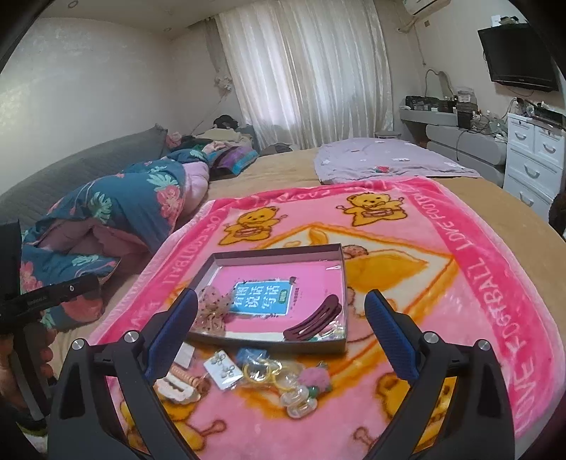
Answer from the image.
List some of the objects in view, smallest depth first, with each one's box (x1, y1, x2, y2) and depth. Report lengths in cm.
brown hair clip: [283, 294, 342, 341], 32.0 cm
open shallow box: [187, 244, 347, 354], 40.1 cm

